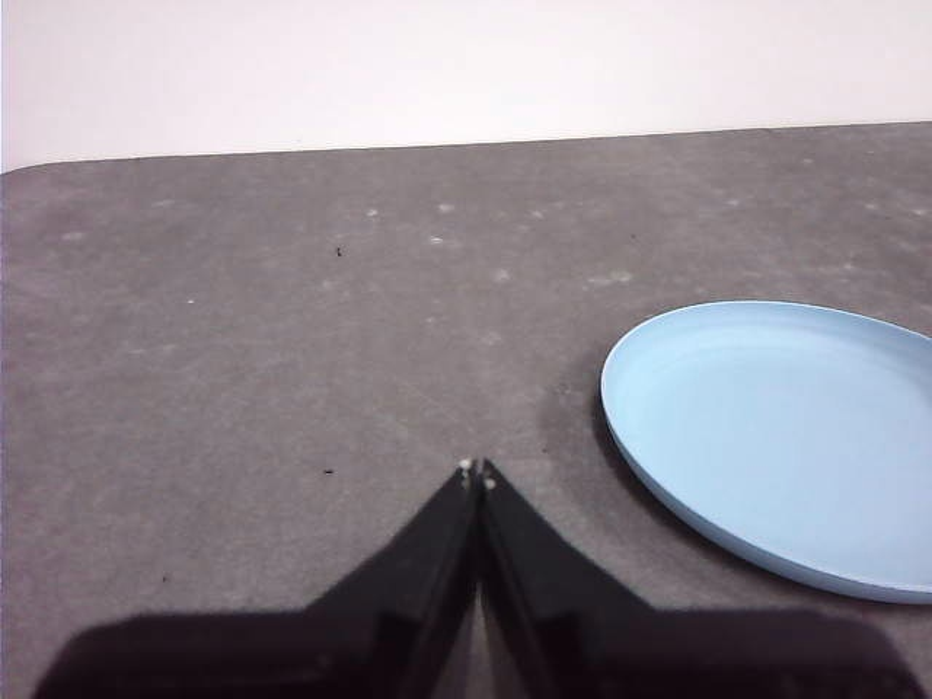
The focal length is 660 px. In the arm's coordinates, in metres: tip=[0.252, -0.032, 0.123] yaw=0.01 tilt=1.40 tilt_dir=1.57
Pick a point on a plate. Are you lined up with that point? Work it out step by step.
Plate: at (787, 439)
Going straight down, the gripper lands: below the image
Error right in the image ≈ 0.153 m
Error up in the image ≈ 0.155 m
Image right, in the arm's axes = (cos(yaw), sin(yaw)) = (cos(0.01), sin(0.01)) = (1.000, 0.010)
Image up, in the arm's axes = (-sin(yaw), cos(yaw)) = (-0.010, 1.000)
Move = error right × image right + error up × image up = 0.153 × (1.000, 0.010) + 0.155 × (-0.010, 1.000) = (0.151, 0.157) m
Goal = tip + move = (0.252, -0.032) + (0.151, 0.157) = (0.403, 0.125) m
Distance to move = √(0.151² + 0.157²) = 0.218 m
Lined up (within 0.02 m)? 0.218 ≥ 0.02, so no
